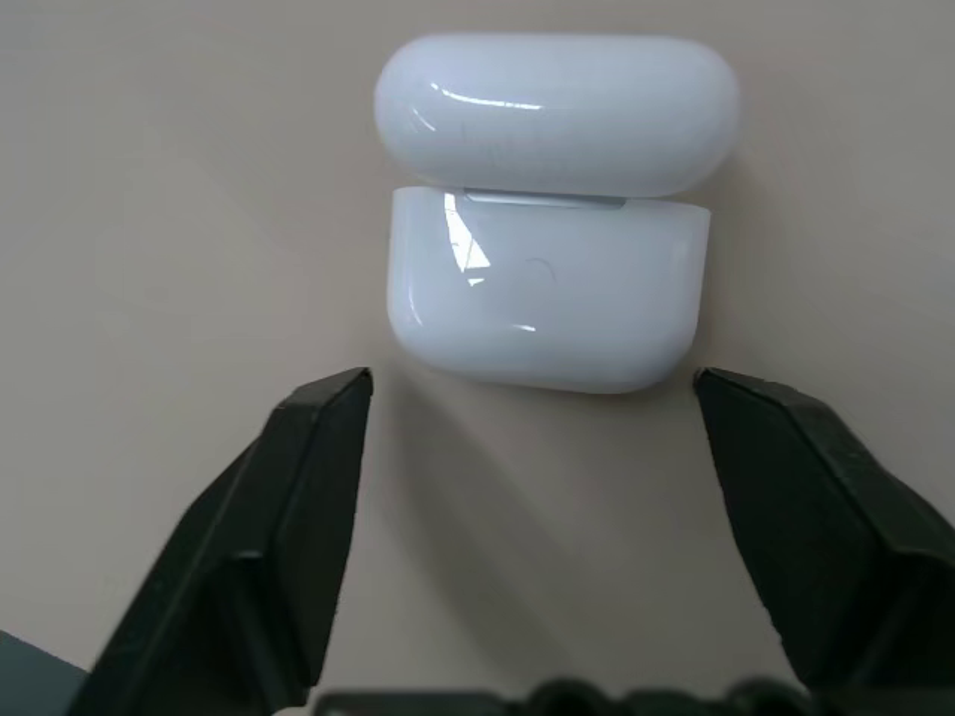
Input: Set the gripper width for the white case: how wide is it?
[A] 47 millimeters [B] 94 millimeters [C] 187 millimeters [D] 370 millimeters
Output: A
